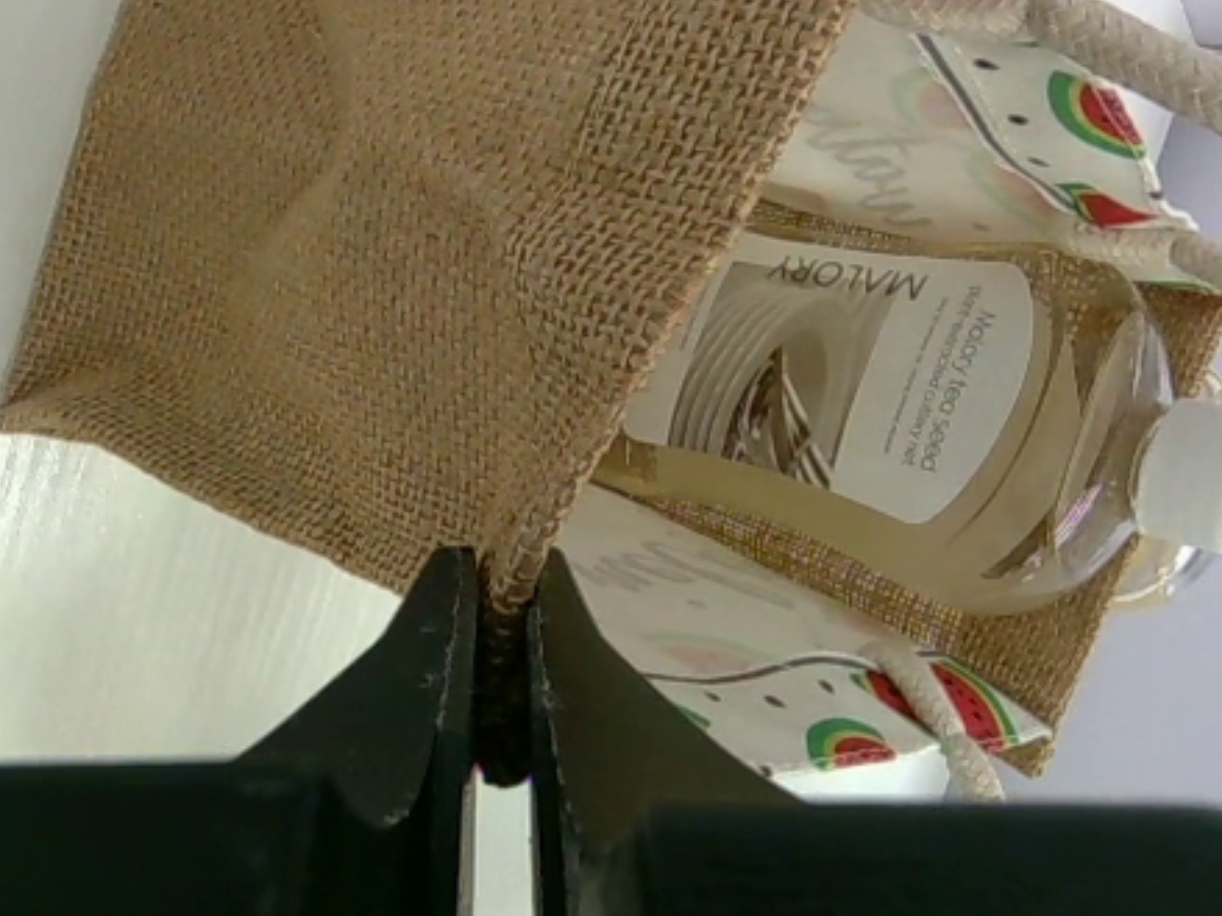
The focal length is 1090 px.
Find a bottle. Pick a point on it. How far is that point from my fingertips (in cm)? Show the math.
Where the fingertips would meet: pixel (497, 576), depth ~ 14.9 cm
Bottle: pixel (961, 419), depth ~ 25.2 cm
Ahead = object depth - fingertip depth = 25.2 - 14.9 = 10.3 cm
Right of the fingertips ~ 10.9 cm
Down from the fingertips ~ -2.3 cm
Straight-line distance = sqrt(ahead**2 + right**2 + down**2) = sqrt(10.3**2 + 10.9**2 + (-2.3)**2) = 15.2 cm
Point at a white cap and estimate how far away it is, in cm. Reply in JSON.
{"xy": [1215, 483], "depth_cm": 22.2}
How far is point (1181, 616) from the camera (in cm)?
68.2
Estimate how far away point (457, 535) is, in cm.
13.8
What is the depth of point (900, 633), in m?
0.266
